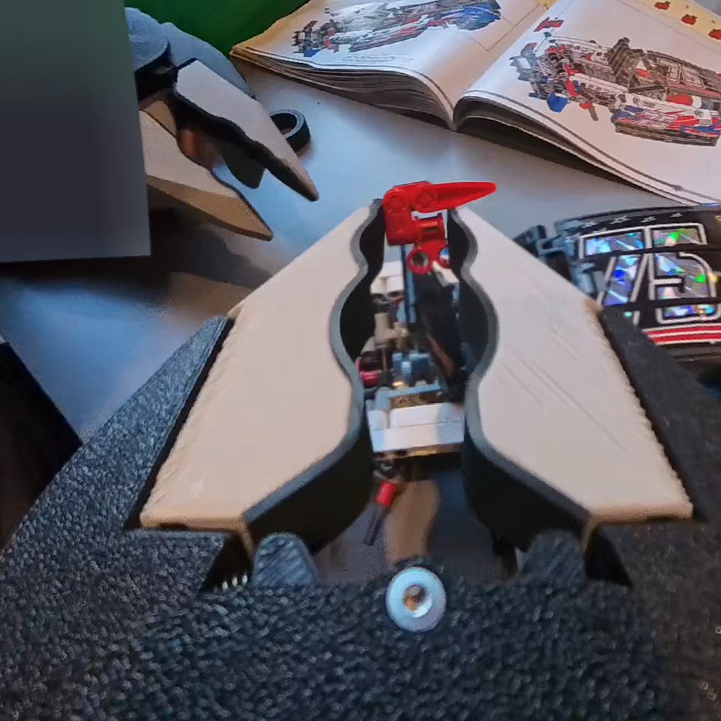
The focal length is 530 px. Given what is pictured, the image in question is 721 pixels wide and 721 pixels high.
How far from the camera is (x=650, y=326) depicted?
0.170 m

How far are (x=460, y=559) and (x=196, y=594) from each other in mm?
175

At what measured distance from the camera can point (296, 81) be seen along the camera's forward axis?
430 mm

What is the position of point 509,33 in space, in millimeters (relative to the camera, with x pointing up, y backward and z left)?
(251, -354, -115)

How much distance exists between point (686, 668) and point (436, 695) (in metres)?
0.022

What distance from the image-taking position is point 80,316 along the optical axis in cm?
34.2

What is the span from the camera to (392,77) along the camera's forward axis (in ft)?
1.148

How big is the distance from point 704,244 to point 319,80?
1.115 ft

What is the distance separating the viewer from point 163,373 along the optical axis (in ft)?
0.290

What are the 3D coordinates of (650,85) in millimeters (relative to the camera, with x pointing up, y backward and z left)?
(187, -310, -198)

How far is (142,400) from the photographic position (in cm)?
8.4

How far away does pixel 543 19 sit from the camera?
13.41 inches

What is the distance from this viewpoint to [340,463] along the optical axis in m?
0.074

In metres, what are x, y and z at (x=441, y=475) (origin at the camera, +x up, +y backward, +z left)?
(-0.047, -0.238, -0.037)

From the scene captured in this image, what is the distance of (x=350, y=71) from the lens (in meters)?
0.376
